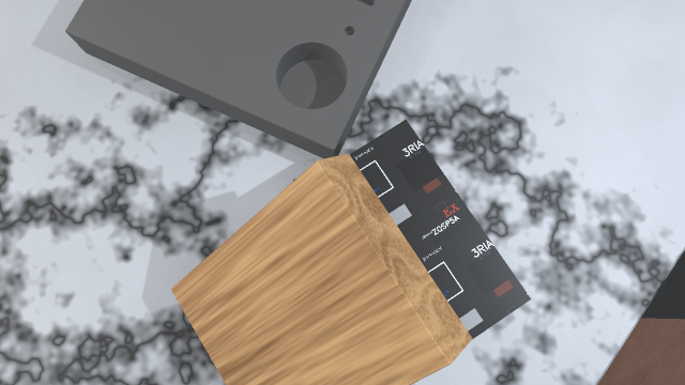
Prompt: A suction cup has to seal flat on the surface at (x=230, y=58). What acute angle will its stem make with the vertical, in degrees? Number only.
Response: 0

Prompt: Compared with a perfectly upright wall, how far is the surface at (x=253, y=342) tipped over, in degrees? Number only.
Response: 52

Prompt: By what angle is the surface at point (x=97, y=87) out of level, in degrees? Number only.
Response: 0

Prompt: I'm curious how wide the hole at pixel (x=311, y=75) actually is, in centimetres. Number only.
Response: 4.7

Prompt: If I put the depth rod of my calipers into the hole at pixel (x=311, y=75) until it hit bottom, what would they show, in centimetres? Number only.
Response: 2.7

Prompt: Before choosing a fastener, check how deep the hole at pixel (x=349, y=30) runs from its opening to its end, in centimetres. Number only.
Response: 0.6

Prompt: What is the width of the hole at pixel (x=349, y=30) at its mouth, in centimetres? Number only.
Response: 0.7

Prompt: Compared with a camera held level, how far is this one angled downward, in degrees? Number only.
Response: 78

